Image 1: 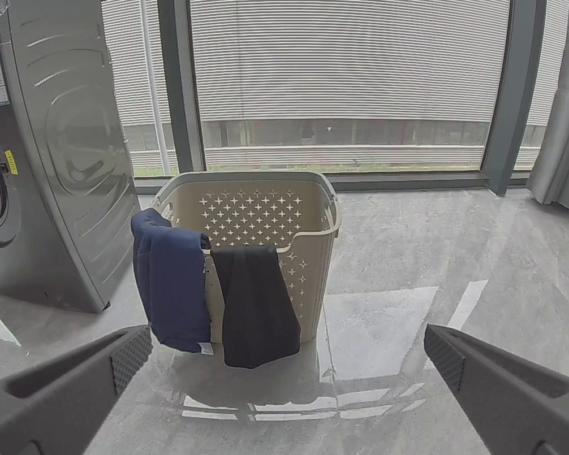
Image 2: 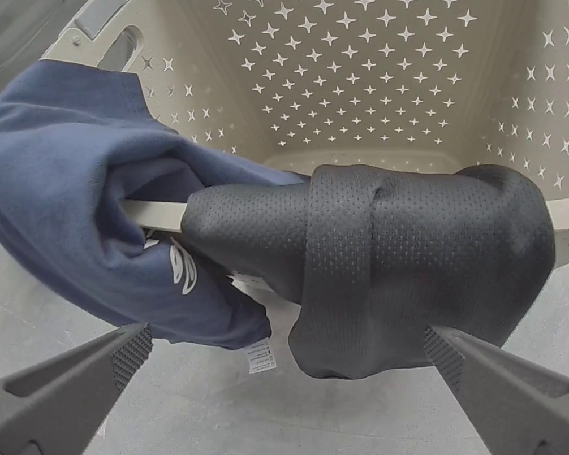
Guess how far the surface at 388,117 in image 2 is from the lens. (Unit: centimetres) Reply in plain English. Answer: Its depth is about 37.4 cm.
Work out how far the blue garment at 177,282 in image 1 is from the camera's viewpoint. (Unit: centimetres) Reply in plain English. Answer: Its depth is about 51.0 cm.
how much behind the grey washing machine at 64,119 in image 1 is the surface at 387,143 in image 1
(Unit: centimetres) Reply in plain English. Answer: 76.4 cm.
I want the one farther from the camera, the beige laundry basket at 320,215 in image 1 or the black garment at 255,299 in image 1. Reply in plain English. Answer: The farther one is the beige laundry basket.
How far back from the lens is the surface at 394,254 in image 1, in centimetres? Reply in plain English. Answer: Estimated at 98.7 cm.
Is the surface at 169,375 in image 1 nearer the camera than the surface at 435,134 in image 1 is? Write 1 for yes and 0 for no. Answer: 1
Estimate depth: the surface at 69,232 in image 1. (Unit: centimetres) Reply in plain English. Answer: That's 60.6 cm.
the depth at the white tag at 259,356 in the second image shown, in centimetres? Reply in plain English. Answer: Estimated at 28.5 cm.
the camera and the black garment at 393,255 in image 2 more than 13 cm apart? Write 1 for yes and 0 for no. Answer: 0
